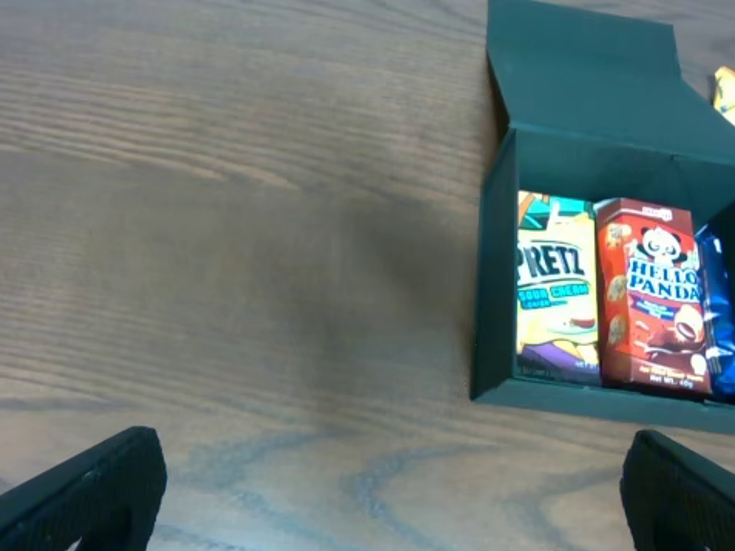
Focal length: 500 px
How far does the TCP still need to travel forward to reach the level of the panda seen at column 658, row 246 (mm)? 264 millimeters
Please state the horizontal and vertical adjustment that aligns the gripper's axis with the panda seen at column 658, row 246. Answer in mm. right by 194 millimeters; down by 65 millimeters
